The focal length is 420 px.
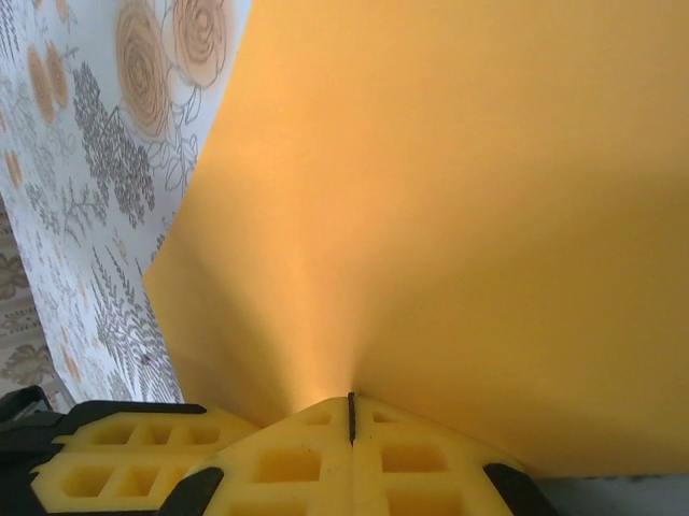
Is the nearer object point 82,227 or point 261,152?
point 261,152

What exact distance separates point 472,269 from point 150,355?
0.625 feet

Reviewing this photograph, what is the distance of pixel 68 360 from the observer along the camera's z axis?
1.473 ft

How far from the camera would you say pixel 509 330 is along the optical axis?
6.2 centimetres

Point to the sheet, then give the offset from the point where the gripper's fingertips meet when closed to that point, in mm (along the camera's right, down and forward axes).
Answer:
(452,215), offset (15, -42, -29)

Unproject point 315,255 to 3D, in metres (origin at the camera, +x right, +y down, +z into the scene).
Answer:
(-0.007, -0.001, 0.091)

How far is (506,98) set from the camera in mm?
54

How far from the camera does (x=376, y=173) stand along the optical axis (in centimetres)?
7.3

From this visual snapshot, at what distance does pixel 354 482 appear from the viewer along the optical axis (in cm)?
5.9

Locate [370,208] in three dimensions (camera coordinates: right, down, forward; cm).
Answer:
(0.4, -0.9, 7.6)

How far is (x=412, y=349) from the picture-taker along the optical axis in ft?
0.252

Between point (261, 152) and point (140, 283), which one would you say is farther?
point (140, 283)

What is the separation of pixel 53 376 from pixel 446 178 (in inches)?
29.58

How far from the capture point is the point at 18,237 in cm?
48.7

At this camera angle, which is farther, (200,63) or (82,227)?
(82,227)

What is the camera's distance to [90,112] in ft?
0.580

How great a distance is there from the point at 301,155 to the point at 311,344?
44mm

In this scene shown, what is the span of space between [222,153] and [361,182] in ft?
0.160
